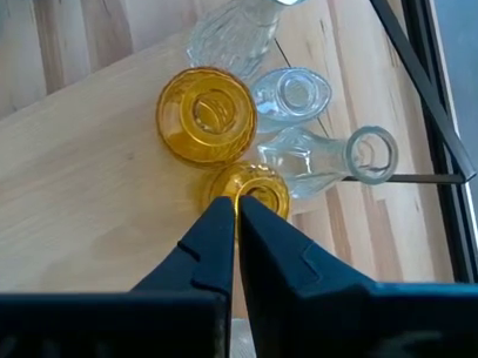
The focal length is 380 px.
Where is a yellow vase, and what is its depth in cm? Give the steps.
Position in the image: (206, 115)
Edge pixels: (206, 67), (206, 166)
Span in the image = 166 − 67 = 99 px
Actual span ≈ 6.9 cm
Distance from the camera = focal length × actual span ÷ span in the image = 380 × 6.9 ÷ 99 = 26.5 cm
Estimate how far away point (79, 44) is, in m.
0.37
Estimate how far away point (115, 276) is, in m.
0.32
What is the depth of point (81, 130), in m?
0.33
